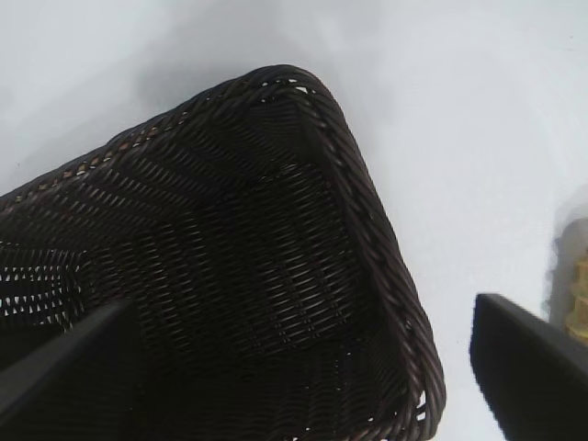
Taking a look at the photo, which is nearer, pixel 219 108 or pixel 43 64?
pixel 219 108

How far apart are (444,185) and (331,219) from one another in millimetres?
75

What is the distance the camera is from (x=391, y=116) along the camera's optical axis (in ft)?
1.011

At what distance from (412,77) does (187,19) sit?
0.536 ft

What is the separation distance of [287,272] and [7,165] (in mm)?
243

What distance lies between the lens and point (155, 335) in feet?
1.044

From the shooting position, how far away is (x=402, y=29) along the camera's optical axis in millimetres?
310

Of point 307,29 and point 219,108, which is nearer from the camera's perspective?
point 219,108

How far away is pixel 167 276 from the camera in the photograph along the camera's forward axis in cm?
32.1

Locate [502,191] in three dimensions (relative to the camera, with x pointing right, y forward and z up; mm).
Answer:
(125, 290, 11)

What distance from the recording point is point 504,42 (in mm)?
296

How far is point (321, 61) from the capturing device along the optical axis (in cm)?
31.8

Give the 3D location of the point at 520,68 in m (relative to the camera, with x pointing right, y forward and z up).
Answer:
(0.137, 0.293, 0.087)

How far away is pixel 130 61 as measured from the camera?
1.138ft

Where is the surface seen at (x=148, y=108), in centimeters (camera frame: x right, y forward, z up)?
(-10.7, 34.1, 7.3)

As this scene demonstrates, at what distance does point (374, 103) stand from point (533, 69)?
97 mm

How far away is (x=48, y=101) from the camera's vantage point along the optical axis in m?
0.360

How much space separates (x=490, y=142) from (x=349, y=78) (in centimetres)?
9.8

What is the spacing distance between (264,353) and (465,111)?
7.80 inches

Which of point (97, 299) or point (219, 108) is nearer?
point (219, 108)

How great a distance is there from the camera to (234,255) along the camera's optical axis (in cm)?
31.0
